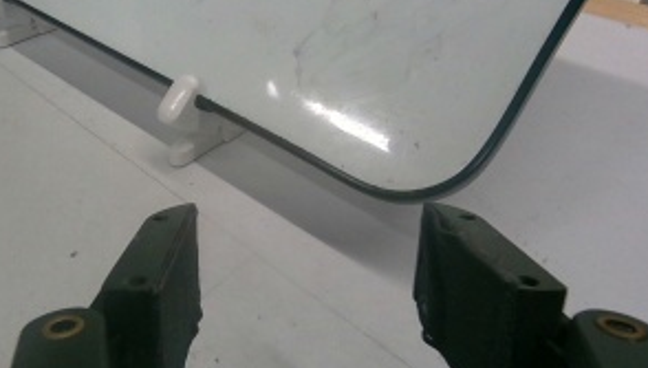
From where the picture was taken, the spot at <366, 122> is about 7 in away.
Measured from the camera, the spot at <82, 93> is 10 in away.
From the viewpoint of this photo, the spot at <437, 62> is 7 in away.
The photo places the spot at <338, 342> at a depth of 6 in.
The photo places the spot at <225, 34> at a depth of 8 in.
